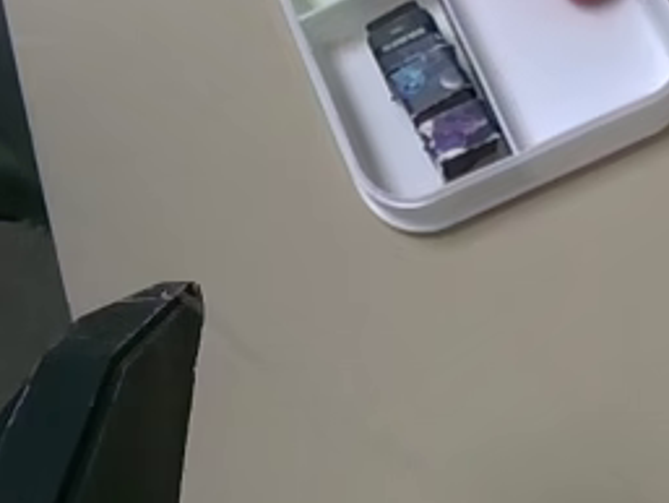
> Is it the case that the point at (x=469, y=27) lies farther from the camera than the point at (x=178, y=418)? (yes/no)
yes
> The point at (x=469, y=27) from the point at (x=409, y=319), distance? Reply in plain English.
From the point at (x=469, y=27) to the point at (x=409, y=319) it is 7.7 centimetres.
> Estimate depth: the point at (x=37, y=243). Reply in plain English.
The point at (x=37, y=243) appears at a camera distance of 118.1 centimetres.
> What's the straight distance from the point at (x=589, y=147) over to the point at (x=178, y=418)? Reply in plain English.
The actual distance between the point at (x=589, y=147) and the point at (x=178, y=418) is close to 15.4 centimetres.
> What is the Euclidean distance between the point at (x=48, y=439) and the point at (x=37, y=243)? Reply in plain English.
The straight-line distance between the point at (x=48, y=439) and the point at (x=37, y=243) is 113.3 centimetres.
> Quick one: the point at (x=589, y=147) nearer the lens than the point at (x=48, y=439)? (yes/no)
no
